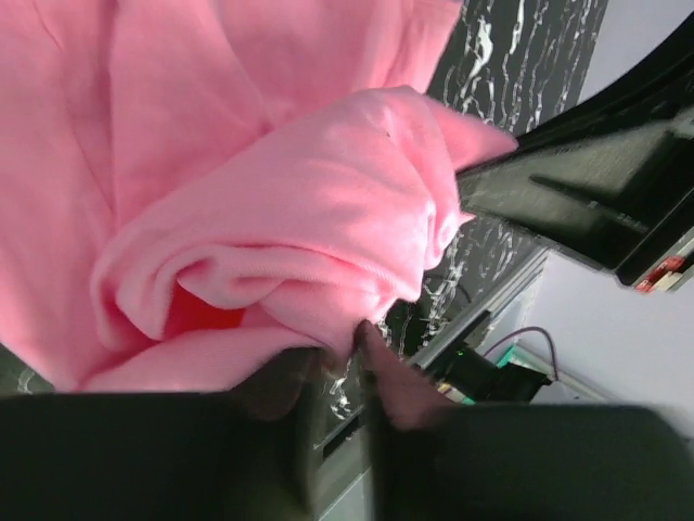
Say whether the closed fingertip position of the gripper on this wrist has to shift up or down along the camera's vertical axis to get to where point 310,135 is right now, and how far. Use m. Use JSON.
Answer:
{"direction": "up", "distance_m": 0.064}

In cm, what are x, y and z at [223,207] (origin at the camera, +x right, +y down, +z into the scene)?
(-4.2, -1.9, 14.3)

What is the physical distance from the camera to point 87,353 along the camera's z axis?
0.19m

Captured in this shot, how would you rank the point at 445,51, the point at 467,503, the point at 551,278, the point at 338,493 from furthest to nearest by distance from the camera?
the point at 551,278 → the point at 338,493 → the point at 445,51 → the point at 467,503

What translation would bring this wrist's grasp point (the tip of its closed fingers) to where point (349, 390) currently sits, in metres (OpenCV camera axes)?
(0.003, 0.113, 0.297)

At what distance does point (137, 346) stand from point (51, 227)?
0.06 meters

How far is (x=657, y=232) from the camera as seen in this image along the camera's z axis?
0.529 feet

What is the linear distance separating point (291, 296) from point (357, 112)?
0.07 metres

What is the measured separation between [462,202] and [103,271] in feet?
0.48

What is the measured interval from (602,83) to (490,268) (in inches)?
11.53

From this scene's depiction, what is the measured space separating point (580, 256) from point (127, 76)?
0.20m

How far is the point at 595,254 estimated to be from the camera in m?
0.18

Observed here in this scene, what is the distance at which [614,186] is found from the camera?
0.17 metres

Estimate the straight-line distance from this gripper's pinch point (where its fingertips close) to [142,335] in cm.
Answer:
9.8

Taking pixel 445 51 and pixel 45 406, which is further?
pixel 445 51

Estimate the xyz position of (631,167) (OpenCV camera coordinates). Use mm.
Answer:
(109, -37, 161)

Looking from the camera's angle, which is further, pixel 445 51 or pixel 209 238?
pixel 445 51

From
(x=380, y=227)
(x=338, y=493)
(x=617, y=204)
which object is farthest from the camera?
(x=338, y=493)

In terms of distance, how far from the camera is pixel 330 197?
0.440ft

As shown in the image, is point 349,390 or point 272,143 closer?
point 272,143

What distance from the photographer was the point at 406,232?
142mm

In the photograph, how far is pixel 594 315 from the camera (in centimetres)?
77.6

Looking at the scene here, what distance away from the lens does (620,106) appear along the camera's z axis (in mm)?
154

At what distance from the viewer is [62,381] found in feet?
0.62

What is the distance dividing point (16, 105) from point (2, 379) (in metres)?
0.12

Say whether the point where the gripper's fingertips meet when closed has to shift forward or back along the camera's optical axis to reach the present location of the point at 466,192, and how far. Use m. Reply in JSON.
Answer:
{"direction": "forward", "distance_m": 0.027}

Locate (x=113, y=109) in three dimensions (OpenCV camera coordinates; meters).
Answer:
(-0.090, -0.060, 0.161)
